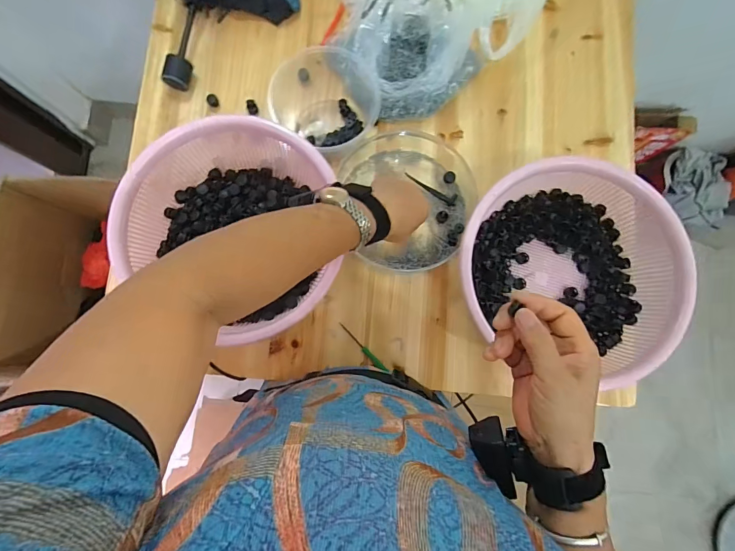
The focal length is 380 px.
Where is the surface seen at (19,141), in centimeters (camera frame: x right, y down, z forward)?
(-132.1, -51.0, 144.6)

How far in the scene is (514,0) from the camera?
0.580 m

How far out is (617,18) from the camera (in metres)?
0.629

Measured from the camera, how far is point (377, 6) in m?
0.526

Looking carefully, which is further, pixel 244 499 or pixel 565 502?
pixel 565 502

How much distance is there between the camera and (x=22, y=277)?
3.262ft

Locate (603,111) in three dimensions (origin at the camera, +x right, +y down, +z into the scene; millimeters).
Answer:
(374, -261, 605)

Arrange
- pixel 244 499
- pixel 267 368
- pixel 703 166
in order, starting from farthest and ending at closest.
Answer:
1. pixel 703 166
2. pixel 267 368
3. pixel 244 499

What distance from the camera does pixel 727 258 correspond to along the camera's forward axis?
1.449m

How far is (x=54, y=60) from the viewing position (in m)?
1.244

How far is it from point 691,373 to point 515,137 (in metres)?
1.429

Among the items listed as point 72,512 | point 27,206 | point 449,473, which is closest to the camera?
point 72,512

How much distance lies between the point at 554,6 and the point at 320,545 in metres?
0.775

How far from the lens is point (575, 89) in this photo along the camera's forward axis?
2.018ft

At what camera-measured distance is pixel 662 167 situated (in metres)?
1.272

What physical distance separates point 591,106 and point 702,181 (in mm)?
985

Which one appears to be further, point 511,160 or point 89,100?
point 89,100

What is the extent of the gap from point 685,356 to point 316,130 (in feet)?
5.363

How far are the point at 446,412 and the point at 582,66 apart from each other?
599mm

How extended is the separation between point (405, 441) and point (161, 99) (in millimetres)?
618

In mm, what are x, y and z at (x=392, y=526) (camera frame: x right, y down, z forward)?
(12, 115, 175)

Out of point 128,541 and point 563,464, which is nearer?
point 128,541

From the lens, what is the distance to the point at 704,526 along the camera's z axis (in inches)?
50.66
